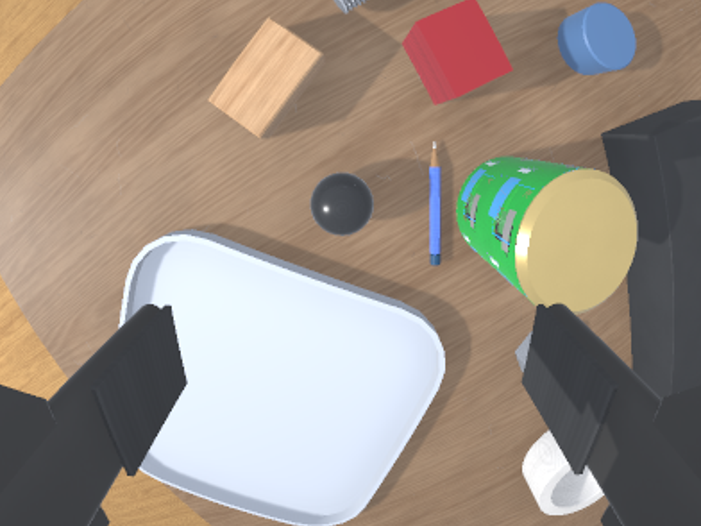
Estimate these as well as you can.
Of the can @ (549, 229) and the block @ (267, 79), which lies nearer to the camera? Should be the can.
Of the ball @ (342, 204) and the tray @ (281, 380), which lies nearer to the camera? Should be the ball.
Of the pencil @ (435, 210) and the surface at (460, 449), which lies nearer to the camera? Should be the pencil @ (435, 210).
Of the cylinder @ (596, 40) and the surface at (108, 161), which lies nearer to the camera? Should be the cylinder @ (596, 40).
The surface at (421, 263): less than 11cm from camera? no
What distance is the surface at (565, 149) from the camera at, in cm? I'd estimate 26.0cm.
